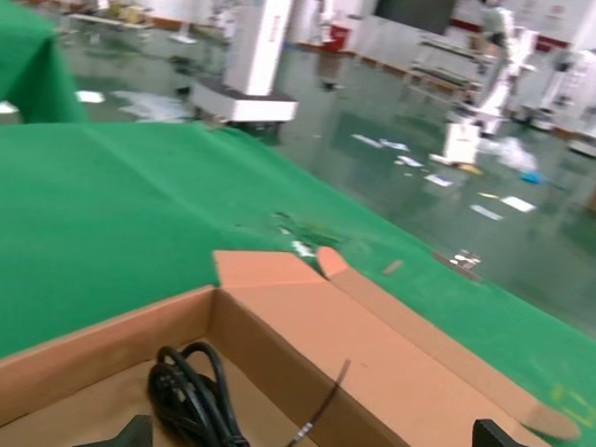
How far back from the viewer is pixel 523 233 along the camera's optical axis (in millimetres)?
2994

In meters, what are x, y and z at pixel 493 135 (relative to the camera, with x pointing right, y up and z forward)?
(2.153, 0.966, 5.017)

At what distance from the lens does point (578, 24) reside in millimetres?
5040

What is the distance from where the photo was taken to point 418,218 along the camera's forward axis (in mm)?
2777

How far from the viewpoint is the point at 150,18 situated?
517.7 centimetres

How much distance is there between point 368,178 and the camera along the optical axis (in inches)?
123.98

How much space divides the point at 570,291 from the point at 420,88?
3.68 metres

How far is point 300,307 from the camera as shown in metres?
0.40

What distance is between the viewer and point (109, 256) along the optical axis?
1.447ft

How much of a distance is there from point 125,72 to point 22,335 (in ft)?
13.48

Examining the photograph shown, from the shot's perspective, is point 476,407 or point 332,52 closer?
point 476,407

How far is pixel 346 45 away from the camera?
235.73 inches

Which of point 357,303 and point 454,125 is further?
point 454,125

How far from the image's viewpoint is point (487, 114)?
4906mm

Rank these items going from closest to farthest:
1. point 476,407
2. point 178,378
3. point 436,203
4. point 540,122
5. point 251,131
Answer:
point 178,378
point 476,407
point 436,203
point 251,131
point 540,122

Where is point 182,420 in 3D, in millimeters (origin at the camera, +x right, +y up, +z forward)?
(-71, -122, 271)

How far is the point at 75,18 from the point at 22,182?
16.498 feet

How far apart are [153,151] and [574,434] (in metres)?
0.62

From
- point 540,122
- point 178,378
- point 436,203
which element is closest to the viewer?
point 178,378

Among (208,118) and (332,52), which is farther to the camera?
(332,52)

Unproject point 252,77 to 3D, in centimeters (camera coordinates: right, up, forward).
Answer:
(-31.4, 101.3, 313.4)

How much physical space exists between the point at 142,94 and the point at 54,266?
3469mm

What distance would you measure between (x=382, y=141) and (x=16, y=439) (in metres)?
3.90
